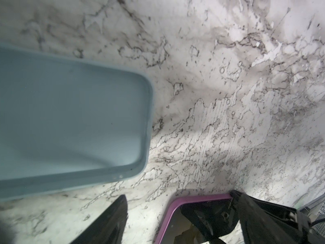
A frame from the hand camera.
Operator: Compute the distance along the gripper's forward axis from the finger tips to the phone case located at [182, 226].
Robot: That'd be 2.9 cm.
